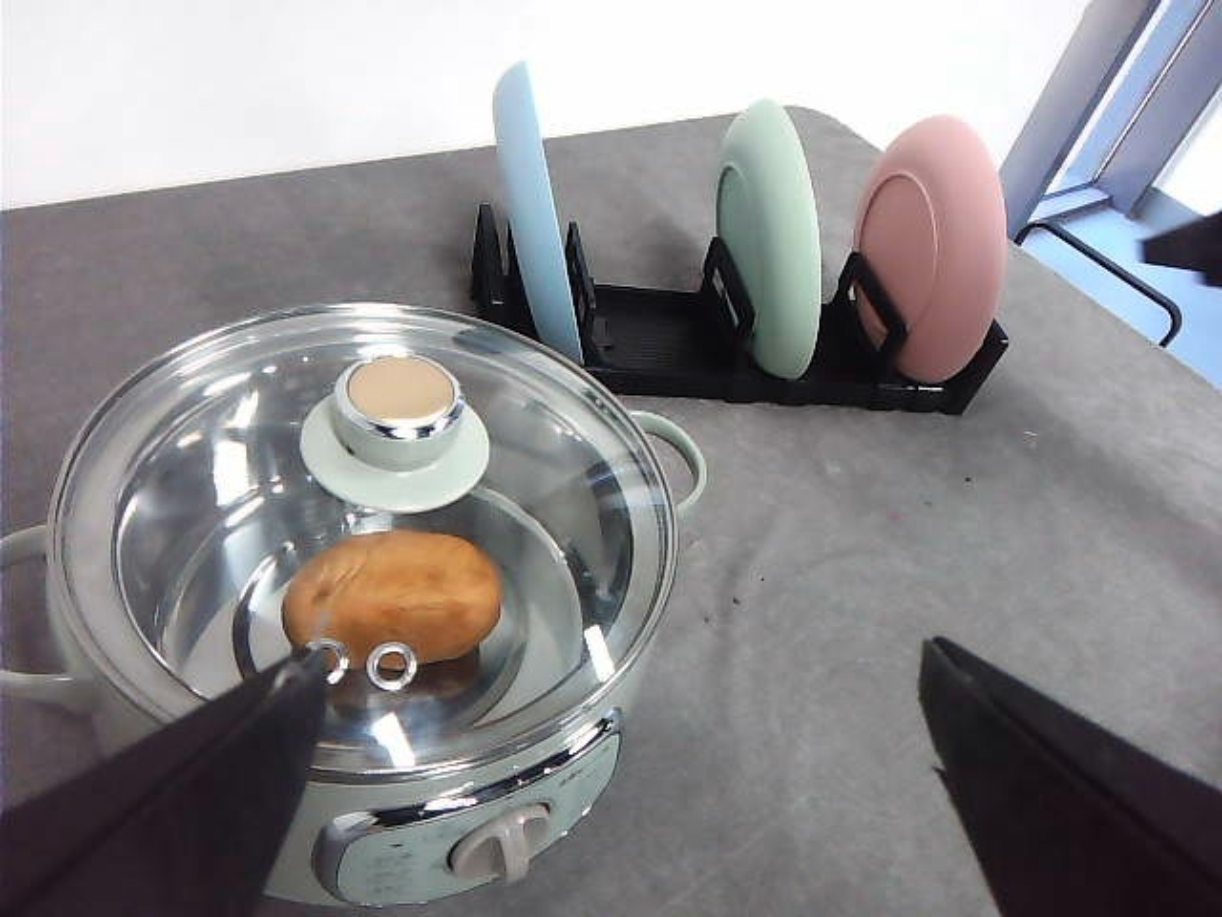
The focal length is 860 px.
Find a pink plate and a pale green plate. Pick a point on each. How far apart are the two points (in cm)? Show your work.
Pink plate: at (930, 218), depth ~ 61.7 cm
Pale green plate: at (766, 195), depth ~ 56.8 cm
Difference in the image plane ~ 12.4 cm
Depth difference = 61.7 - 56.8 = 4.9 cm
Straight-line distance = sqrt(difference in the image plane**2 + depth difference**2) = sqrt(12.4**2 + 4.9**2) = 13.3 cm
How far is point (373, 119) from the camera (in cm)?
78.9
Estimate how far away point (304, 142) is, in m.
0.762
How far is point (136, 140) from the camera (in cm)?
67.1
